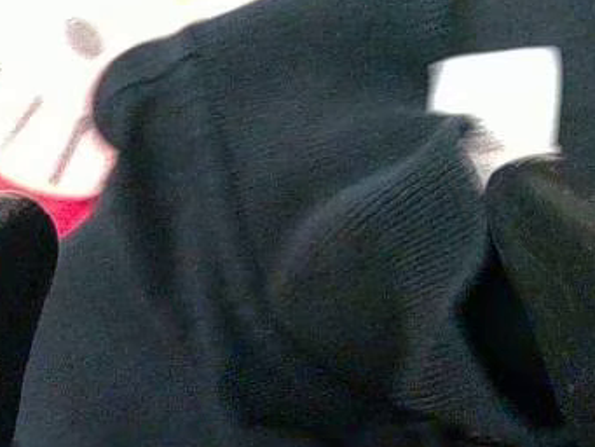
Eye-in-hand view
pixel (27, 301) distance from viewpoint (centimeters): 8.7
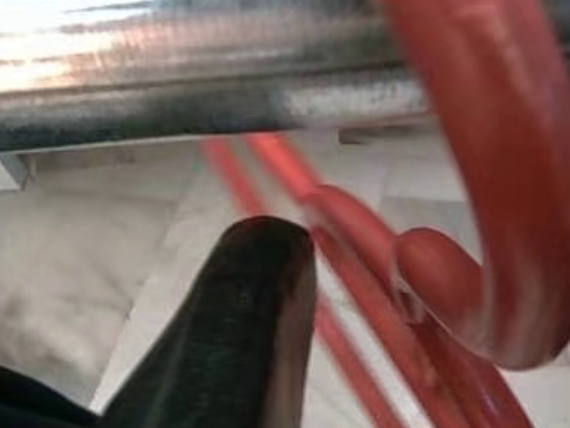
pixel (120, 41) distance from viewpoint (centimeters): 9.5
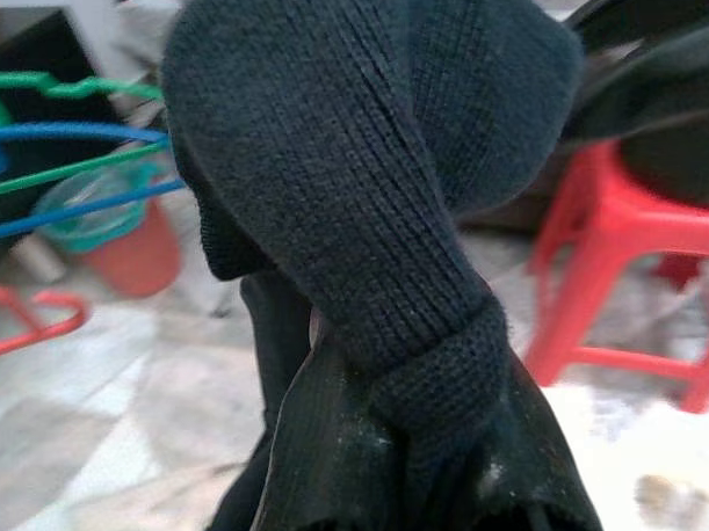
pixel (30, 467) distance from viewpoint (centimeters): 91.8
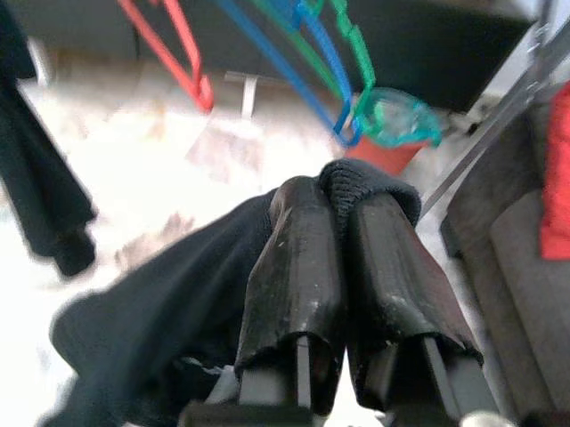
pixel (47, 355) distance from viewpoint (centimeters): 79.9
